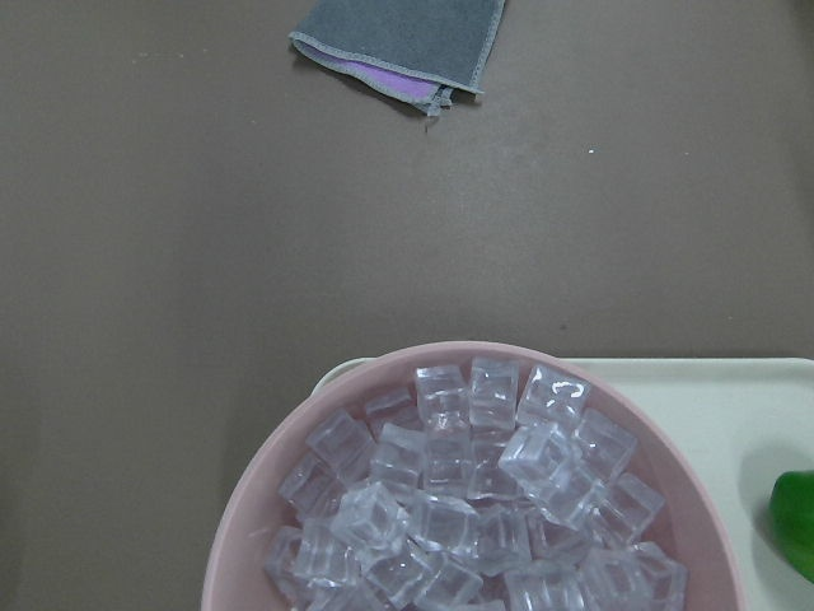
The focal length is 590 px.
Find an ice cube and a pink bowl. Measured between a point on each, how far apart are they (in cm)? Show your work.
Ice cube: at (555, 395), depth ~ 24.5 cm
Pink bowl: at (688, 528), depth ~ 24.0 cm
Offset across the image ~ 7.6 cm
Depth offset = 24.5 - 24.0 = 0.5 cm
Total distance = sqrt(offset across the image**2 + depth offset**2) = sqrt(7.6**2 + 0.5**2) = 7.6 cm
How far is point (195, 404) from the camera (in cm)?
34.3
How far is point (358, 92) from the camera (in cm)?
40.8
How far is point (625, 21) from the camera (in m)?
0.42
